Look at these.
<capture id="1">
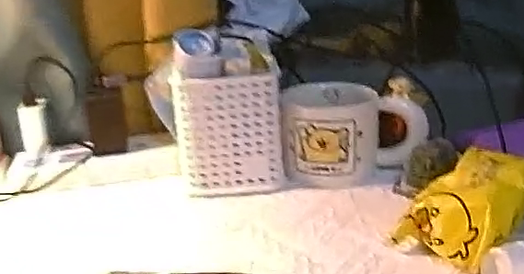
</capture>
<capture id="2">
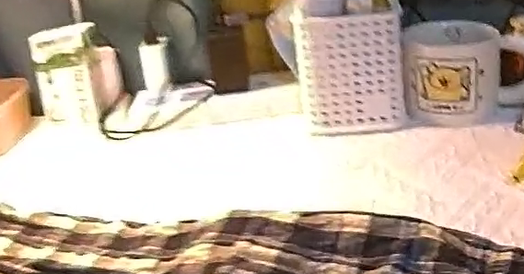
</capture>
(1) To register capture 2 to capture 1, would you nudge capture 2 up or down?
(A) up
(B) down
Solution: B
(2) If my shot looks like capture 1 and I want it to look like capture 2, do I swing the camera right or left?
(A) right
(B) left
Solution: B
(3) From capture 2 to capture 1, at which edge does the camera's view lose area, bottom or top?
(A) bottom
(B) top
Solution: A
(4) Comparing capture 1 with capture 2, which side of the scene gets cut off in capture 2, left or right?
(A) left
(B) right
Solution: B
